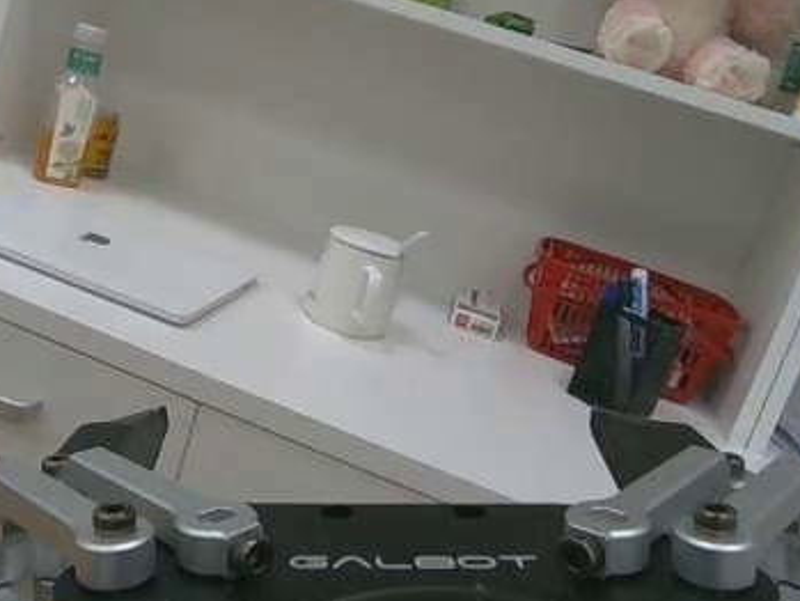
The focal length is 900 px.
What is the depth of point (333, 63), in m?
1.231
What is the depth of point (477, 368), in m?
0.936
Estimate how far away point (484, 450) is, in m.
0.741
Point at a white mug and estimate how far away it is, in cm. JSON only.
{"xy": [354, 283], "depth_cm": 89.6}
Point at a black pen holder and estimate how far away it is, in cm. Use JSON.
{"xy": [626, 352], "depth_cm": 90.5}
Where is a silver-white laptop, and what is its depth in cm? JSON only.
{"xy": [88, 255], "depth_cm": 86.3}
